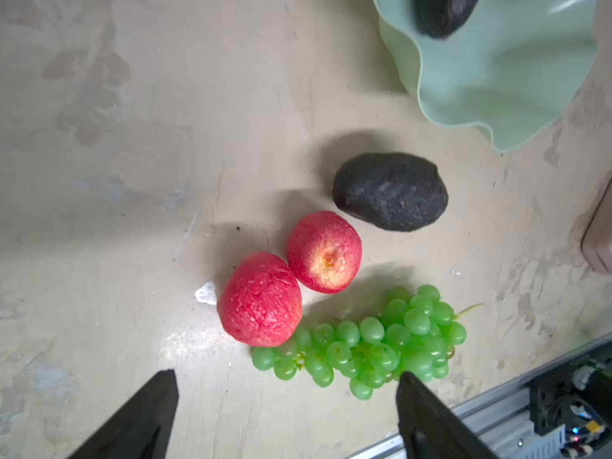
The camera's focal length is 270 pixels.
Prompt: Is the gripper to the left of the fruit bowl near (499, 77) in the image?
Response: yes

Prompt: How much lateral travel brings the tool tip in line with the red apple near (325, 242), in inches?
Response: I need to move sideways to line up with the red apple near (325, 242), and the move is 1.1 inches right.

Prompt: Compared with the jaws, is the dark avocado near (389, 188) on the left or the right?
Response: Horizontally, the dark avocado near (389, 188) is offset from the gripper to the right.

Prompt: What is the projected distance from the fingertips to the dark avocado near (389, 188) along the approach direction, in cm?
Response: The approach depth from the fingertips to the dark avocado near (389, 188) is about 12.0 centimeters.

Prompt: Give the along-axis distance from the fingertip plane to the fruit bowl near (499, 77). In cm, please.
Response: Looking down the gripper's axis, the fingertips are behind the fruit bowl near (499, 77) by 22.9 centimeters.

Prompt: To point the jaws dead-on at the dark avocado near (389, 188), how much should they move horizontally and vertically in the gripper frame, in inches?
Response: In the gripper's frame, pointing the fingers straight at the dark avocado near (389, 188) calls for a shift of 3.0 inches right and 1.2 inches up.

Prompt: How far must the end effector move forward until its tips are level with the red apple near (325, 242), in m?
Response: In the gripper's forward direction, the gap from the tips to the red apple near (325, 242) measures 0.097 meters.

